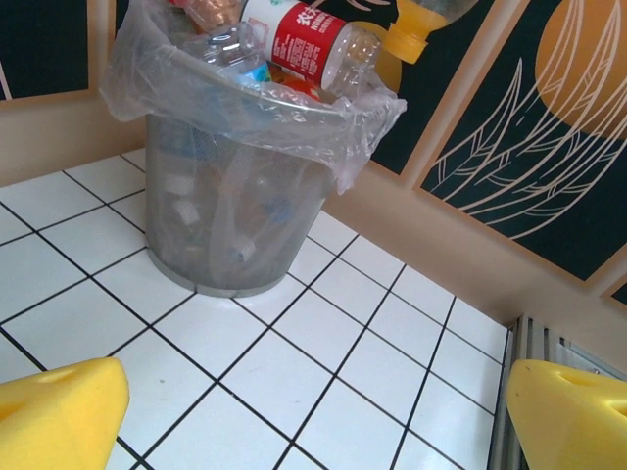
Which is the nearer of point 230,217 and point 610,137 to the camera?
point 230,217

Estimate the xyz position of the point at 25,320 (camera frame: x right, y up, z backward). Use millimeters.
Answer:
(-293, -86, -393)

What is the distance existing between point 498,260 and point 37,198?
28.66 inches

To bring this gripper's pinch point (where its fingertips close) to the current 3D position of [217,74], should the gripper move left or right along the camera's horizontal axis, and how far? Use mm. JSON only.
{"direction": "left", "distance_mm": 76}

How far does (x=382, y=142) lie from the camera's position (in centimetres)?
69.6

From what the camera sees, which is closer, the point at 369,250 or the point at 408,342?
the point at 408,342

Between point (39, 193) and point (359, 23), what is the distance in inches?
21.61

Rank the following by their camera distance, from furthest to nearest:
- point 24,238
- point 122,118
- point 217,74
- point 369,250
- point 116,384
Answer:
point 369,250, point 24,238, point 122,118, point 217,74, point 116,384

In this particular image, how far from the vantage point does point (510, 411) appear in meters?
0.093

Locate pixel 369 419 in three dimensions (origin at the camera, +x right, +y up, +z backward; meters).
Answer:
(0.066, -0.207, -0.438)

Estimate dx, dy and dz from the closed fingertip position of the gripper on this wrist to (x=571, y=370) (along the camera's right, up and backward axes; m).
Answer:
(0.055, 0.005, 0.010)

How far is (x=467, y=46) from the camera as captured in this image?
57.5 centimetres

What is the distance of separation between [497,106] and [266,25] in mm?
403

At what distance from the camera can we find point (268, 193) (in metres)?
0.396

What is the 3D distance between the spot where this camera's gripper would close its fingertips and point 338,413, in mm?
375

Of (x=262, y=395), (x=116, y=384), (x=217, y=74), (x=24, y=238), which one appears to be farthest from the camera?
(x=24, y=238)

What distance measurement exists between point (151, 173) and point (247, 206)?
123mm

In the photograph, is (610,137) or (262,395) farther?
(610,137)

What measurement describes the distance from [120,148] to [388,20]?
0.497m

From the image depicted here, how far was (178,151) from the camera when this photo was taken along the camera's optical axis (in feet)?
1.256

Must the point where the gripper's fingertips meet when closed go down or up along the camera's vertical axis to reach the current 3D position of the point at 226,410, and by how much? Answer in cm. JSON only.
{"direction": "down", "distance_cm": 14.3}

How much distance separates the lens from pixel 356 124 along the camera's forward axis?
0.346 meters

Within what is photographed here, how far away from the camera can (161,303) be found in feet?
1.521

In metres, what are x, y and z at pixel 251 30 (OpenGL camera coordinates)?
(-0.053, 0.182, -0.340)

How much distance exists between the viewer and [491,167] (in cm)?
62.8

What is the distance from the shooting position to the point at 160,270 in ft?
1.635

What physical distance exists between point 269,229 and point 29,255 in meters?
0.288
